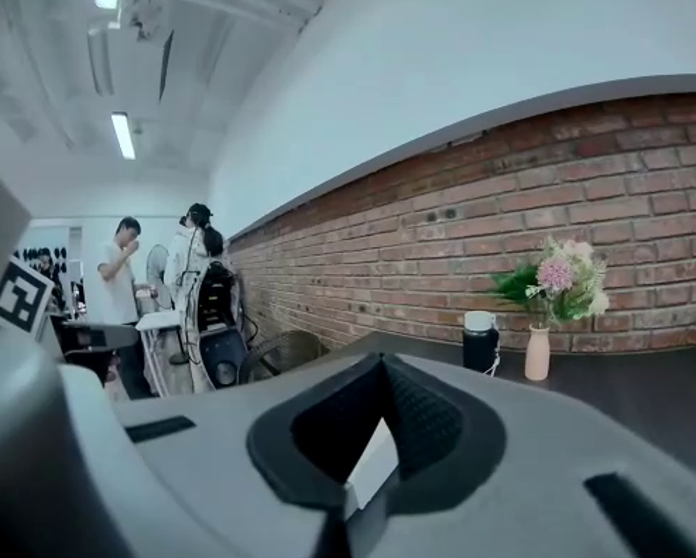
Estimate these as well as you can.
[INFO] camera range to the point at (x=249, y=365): 119.1 cm.
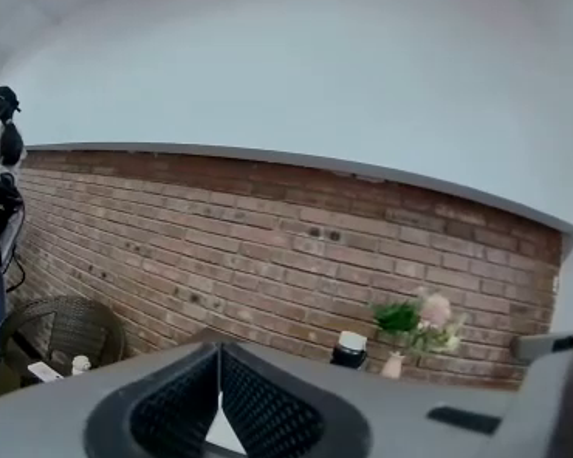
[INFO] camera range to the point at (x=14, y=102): 51.5 cm.
